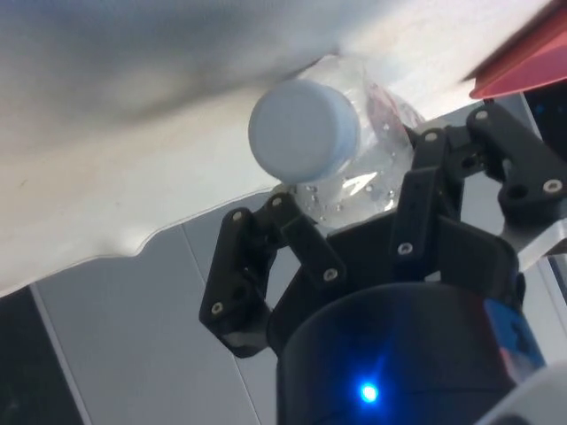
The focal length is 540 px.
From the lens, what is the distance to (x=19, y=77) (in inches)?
5.54

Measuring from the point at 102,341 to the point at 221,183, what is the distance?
2.828 feet

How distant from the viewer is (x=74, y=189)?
29.3 centimetres

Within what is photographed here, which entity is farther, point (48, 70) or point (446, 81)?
point (446, 81)

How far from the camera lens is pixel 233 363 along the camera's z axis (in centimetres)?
125.3

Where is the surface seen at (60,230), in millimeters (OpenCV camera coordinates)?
(-169, 6, 408)

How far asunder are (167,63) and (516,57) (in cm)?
29.3

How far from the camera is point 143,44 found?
149mm

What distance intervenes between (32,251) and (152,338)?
32.15 inches

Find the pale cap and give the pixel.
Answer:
(303, 132)

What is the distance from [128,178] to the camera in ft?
1.031

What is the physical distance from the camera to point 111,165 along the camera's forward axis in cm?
26.9

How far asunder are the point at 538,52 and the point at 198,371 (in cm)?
106.1

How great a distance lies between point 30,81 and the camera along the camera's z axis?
14.5 centimetres

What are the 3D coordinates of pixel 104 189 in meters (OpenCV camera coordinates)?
(-0.108, -0.019, 0.323)

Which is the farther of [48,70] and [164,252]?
[164,252]

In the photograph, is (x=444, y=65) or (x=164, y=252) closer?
(x=444, y=65)

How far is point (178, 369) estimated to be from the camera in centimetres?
123.6
